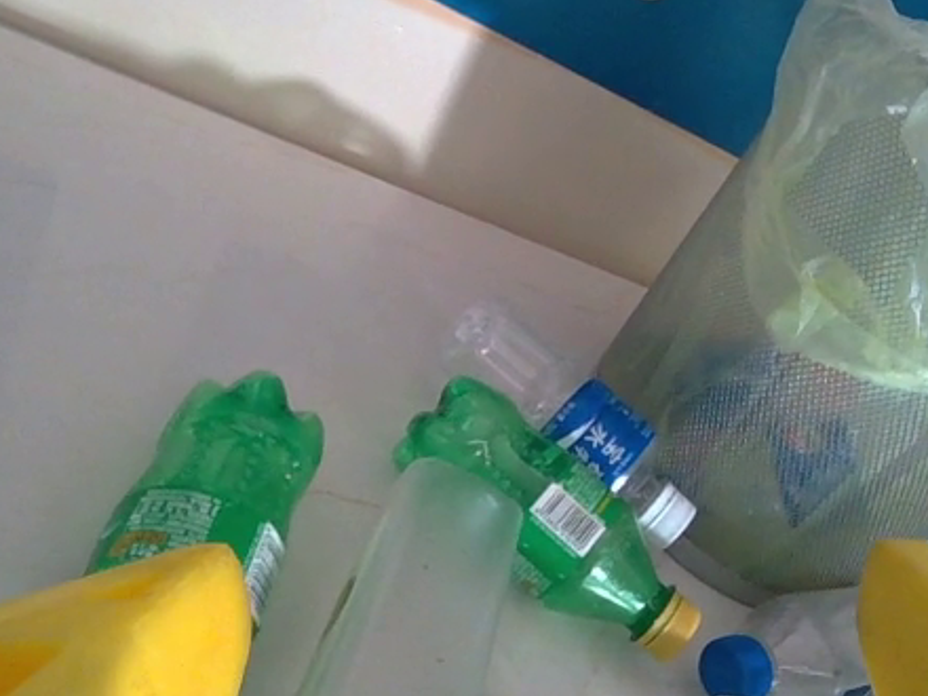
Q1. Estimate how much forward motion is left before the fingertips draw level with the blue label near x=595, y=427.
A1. 0.28 m forward.

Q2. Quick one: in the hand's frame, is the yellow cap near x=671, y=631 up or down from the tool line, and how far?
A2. 0.23 m down.

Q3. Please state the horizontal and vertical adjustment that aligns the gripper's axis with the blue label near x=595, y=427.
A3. 0.03 m right, then 0.18 m down.

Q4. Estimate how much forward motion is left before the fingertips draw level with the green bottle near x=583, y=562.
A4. 0.20 m forward.

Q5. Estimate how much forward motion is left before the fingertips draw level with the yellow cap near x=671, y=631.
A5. 0.20 m forward.

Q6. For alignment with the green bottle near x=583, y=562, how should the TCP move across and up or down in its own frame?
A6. 0.02 m right, then 0.20 m down.

